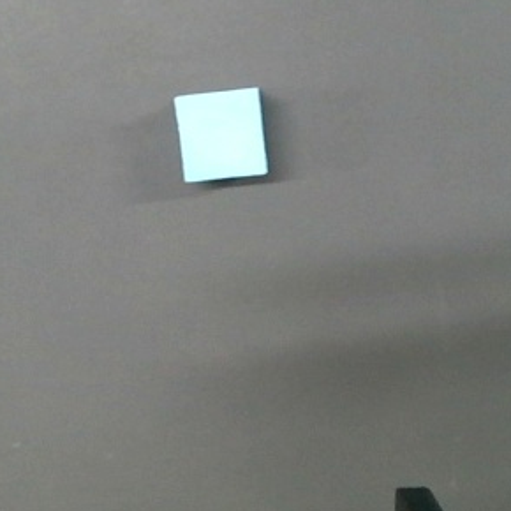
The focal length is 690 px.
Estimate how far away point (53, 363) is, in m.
0.577
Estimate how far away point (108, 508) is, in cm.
60.9
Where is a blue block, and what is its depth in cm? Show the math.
Pixel: (219, 122)
Edge pixels: (216, 91), (225, 179)
Span in the image = √((225 - 216)² + (179 - 91)²) = 88 px
True span ≈ 6.0 cm
Depth = focal length · true span / span in the image = 690 · 6.0 / 88 = 47.0 cm
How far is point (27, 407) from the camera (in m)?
0.586
